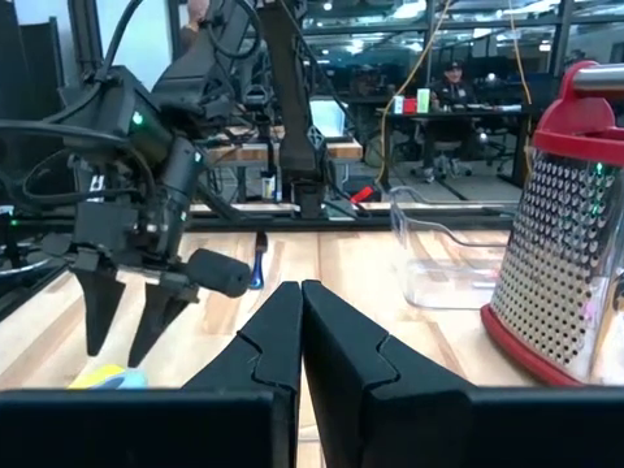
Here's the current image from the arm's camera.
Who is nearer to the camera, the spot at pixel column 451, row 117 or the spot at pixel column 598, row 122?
spot at pixel column 598, row 122

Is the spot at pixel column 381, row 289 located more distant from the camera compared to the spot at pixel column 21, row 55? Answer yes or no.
no

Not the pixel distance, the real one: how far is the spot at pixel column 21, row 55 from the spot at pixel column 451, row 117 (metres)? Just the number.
3.498

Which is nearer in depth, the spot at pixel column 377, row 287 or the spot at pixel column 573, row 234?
spot at pixel column 573, row 234

